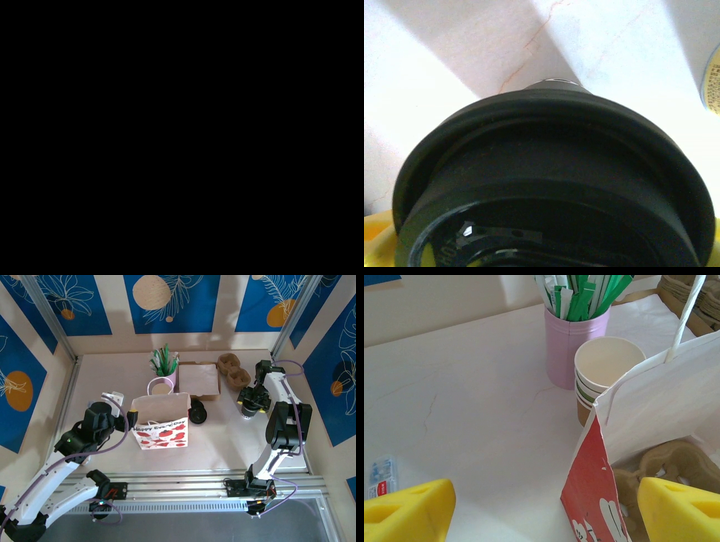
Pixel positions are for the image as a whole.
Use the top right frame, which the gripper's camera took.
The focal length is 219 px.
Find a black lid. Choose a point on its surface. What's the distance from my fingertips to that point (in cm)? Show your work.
Where the fingertips would meet: at (543, 211), depth ≈ 9.4 cm
Black lid: at (547, 184), depth ≈ 4.3 cm
Ahead = object depth − fingertip depth = 4.3 − 9.4 = -5.1 cm
Right of the fingertips ≈ 0.0 cm
Down from the fingertips ≈ -2.4 cm
Straight-line distance = √(ahead² + right² + down²) = √((-5.1)² + 0.0² + (-2.4)²) = 5.6 cm
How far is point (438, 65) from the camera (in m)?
0.151
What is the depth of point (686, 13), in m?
0.130
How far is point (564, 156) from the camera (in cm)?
4.8
